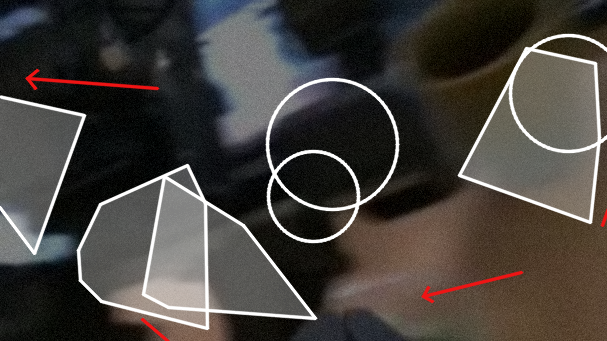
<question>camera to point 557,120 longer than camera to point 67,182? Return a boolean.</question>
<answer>true</answer>
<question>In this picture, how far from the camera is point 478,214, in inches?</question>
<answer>18.3 in</answer>
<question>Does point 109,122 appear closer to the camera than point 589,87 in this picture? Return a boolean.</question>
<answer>true</answer>
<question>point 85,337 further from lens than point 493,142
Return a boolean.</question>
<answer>false</answer>
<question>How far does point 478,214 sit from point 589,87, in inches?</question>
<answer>5.0 in</answer>
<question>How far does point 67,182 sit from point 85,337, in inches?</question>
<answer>2.1 in</answer>
